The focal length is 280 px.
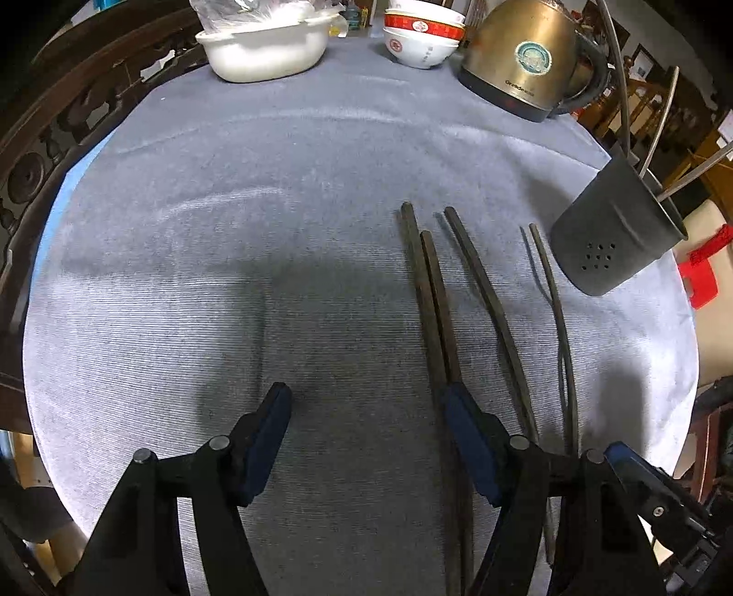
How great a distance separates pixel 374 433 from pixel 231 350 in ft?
0.250

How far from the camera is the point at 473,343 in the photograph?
13.6 centimetres

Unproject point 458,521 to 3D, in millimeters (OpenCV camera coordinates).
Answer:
(45, 99, 103)

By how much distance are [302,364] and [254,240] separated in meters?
0.075

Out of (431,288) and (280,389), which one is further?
(431,288)

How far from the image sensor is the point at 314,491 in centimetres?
10.4

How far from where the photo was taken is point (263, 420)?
85mm

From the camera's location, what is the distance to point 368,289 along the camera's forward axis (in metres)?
0.141

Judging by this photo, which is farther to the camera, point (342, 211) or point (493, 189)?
point (493, 189)

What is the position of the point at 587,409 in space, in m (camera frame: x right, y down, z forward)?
(0.141, 0.060, 0.130)

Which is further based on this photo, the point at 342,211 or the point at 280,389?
the point at 342,211

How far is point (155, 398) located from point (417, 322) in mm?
139

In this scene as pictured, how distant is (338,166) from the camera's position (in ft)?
0.574

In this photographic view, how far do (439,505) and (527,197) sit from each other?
22.9cm

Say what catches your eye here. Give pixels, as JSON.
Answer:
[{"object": "grey perforated utensil holder", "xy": [614, 234]}, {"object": "brass electric kettle", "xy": [522, 60]}, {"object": "white tub", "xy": [265, 46]}]

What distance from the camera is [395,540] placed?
98mm

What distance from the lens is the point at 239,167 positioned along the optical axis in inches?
6.57

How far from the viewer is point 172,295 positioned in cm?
12.7
